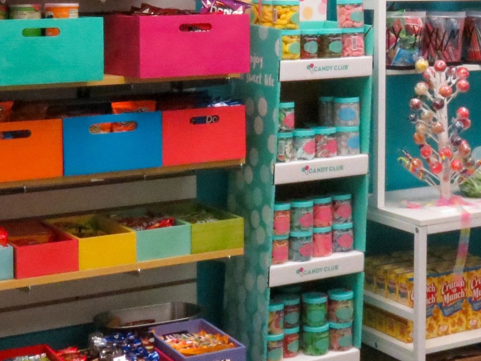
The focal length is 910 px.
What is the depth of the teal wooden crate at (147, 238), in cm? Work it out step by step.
Edges: (118, 222), (188, 223)
Real size ≈ 22.7 cm
Apparent size = √((188 − 118)² + (223 − 222)²) = 70 px
Distance from the camera = focal length × real size / apparent size = 910 × 22.7 / 70 = 295.1 cm
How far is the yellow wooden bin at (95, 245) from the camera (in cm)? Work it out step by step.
Edges: (44, 220), (135, 262)
Real size ≈ 31.8 cm
Apparent size = √((135 − 44)² + (262 − 220)²) = 100 px
Distance from the camera = focal length × real size / apparent size = 910 × 31.8 / 100 = 289.4 cm
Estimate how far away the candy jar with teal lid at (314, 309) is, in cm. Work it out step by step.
Edges: (314, 291), (314, 326)
Real size ≈ 12.4 cm
Apparent size = 326 − 291 = 35 px
Distance from the camera = focal length × real size / apparent size = 910 × 12.4 / 35 = 322.4 cm
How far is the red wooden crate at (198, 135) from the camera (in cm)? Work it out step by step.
Edges: (161, 138), (246, 132)
Real size ≈ 27.8 cm
Apparent size = √((246 − 161)² + (138 − 132)²) = 85 px
Distance from the camera = focal length × real size / apparent size = 910 × 27.8 / 85 = 297.6 cm
